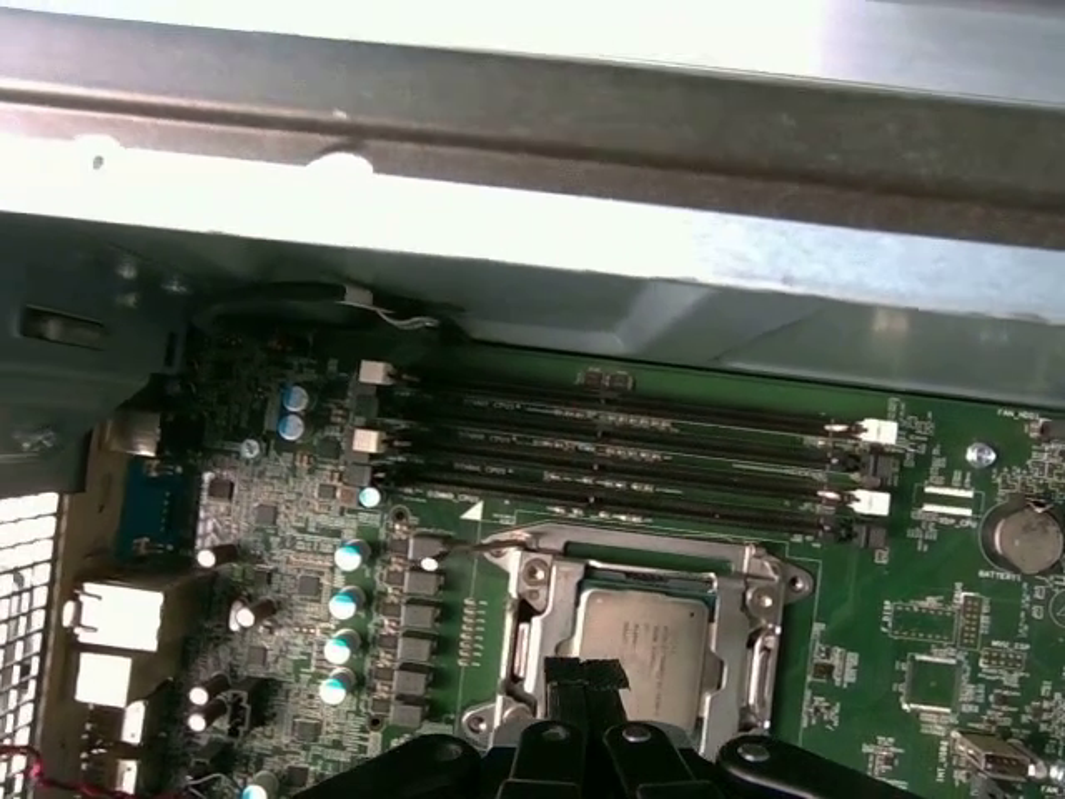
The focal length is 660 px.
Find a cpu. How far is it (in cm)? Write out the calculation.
Position in the image: (644, 641)
Edge pixels: (572, 642), (702, 667)
Apparent span = sqrt((702 - 572)^2 + (667 - 642)^2) = 132 px
Real span: about 4.1 cm
Distance = focal length * real span / apparent span = 660 * 4.1 / 132 = 20.5 cm
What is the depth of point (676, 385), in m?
0.206
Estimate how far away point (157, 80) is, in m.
0.060
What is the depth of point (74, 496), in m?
0.178
